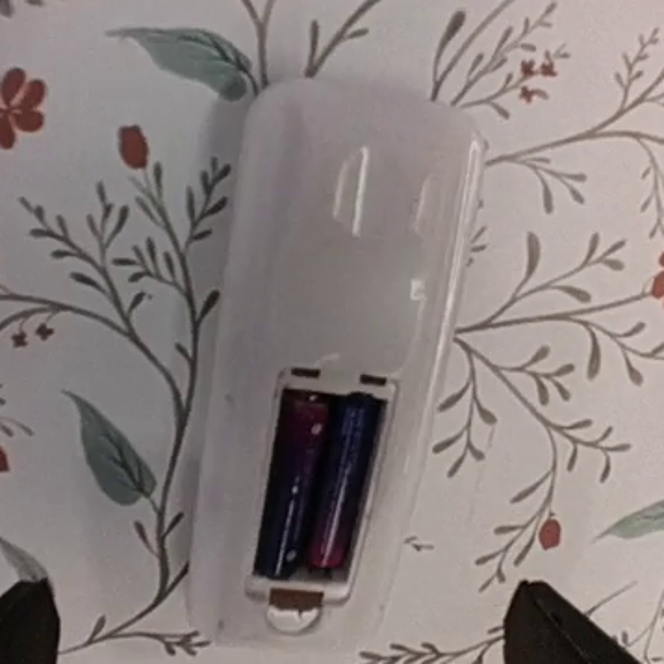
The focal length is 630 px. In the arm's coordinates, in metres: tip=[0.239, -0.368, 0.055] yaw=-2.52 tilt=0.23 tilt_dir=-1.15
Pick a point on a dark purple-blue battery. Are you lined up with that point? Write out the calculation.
Dark purple-blue battery: at (303, 427)
Where the gripper would land: (272, 513)
Error right in the image ≈ 0.005 m
Error up in the image ≈ 0.020 m
Image right, in the arm's axes = (cos(yaw), sin(yaw)) = (cos(-2.52), sin(-2.52)) = (-0.813, -0.582)
Image up, in the arm's axes = (-sin(yaw), cos(yaw)) = (0.582, -0.813)
Move = error right × image right + error up × image up = 0.005 × (-0.813, -0.582) + 0.020 × (0.582, -0.813) = (0.008, -0.019) m
Target = tip + move = (0.239, -0.368) + (0.008, -0.019) = (0.247, -0.387) m
Distance to move = √(0.008² + (-0.019)²) = 0.021 m
Lined up (within 0.02 m)? 0.021 ≥ 0.02, so no
